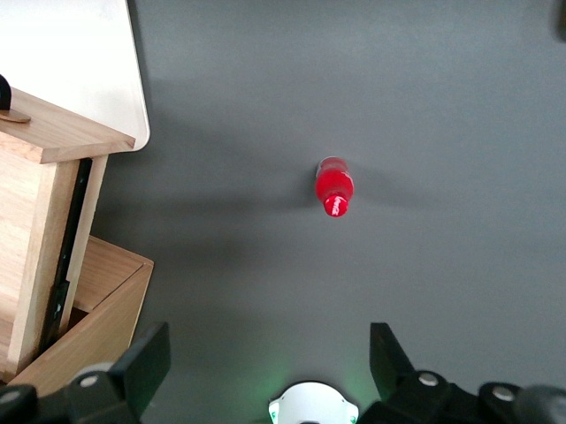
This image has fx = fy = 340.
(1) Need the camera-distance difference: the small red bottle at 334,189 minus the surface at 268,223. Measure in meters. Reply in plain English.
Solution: Around -0.197 metres, I think.
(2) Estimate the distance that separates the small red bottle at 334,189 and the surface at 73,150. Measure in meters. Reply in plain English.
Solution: 0.279 metres or so.
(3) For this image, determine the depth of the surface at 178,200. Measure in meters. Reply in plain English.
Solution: 0.614 metres from the camera.
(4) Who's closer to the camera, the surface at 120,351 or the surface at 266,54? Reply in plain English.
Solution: The nearer one is the surface at 266,54.
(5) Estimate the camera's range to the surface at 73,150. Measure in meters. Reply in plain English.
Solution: 0.319 metres from the camera.
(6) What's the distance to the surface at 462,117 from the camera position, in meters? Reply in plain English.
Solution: Roughly 0.528 metres from the viewpoint.
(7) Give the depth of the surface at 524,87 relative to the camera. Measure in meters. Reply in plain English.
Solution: Maybe 0.507 metres.
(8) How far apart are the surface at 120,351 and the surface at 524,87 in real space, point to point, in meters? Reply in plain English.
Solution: Somewhere around 0.850 metres.
